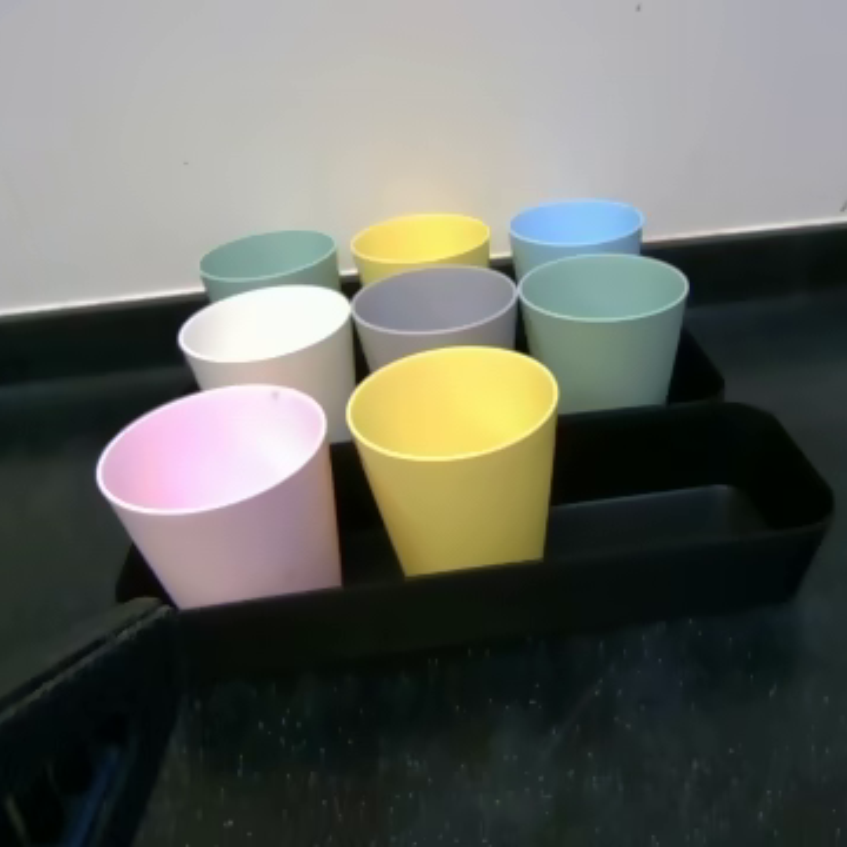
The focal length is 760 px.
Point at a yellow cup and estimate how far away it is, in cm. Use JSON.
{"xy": [455, 408], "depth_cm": 30.9}
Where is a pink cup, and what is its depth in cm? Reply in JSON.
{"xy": [215, 471], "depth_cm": 29.6}
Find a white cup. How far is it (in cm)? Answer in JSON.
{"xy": [262, 337], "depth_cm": 37.6}
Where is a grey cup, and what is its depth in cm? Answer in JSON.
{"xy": [438, 307], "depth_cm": 38.3}
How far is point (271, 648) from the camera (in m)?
0.27
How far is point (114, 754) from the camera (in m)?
0.09
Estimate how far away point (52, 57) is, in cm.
42.7
